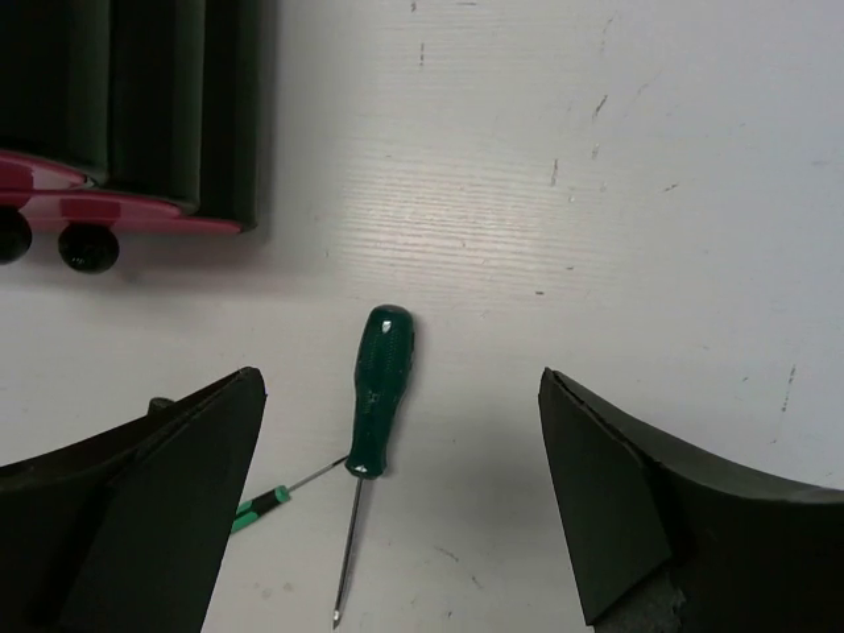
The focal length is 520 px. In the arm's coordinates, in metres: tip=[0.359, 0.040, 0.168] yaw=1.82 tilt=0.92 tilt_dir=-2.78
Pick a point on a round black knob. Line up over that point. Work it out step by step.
Round black knob: at (89, 249)
Where the gripper would land: (449, 360)
Offset right in the image ≈ -0.198 m
Offset up in the image ≈ 0.061 m
Image right, in the arm's axes = (cos(yaw), sin(yaw)) = (cos(1.82), sin(1.82)) = (-0.247, 0.969)
Image up, in the arm's axes = (-sin(yaw), cos(yaw)) = (-0.969, -0.247)
Move = offset right × image right + offset up × image up = -0.198 × (-0.247, 0.969) + 0.061 × (-0.969, -0.247) = (-0.010, -0.207) m
New position = tip + move = (0.359, 0.040) + (-0.010, -0.207) = (0.349, -0.167) m
Length of the move = √((-0.010)² + (-0.207)²) = 0.207 m
Lined up before the move (within 0.02 m)? 0.207 ≥ 0.02, so no
